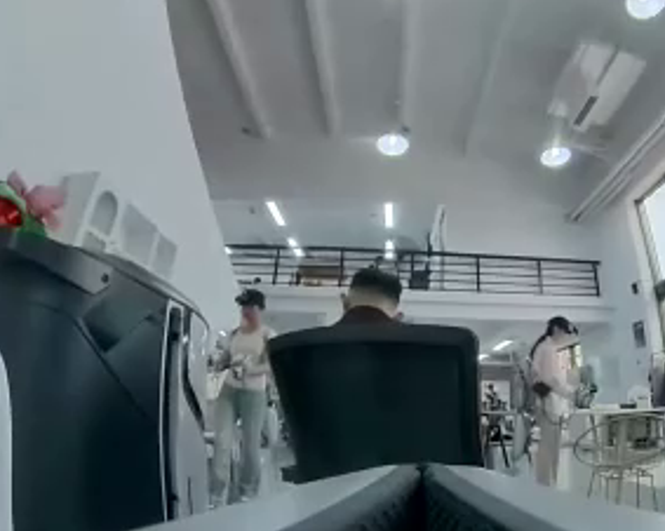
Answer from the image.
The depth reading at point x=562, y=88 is 4.6 metres.
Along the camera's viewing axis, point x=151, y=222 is 2.7 metres out.
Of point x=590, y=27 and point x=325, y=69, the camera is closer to point x=590, y=27.
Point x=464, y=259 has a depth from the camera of 6.7 metres.
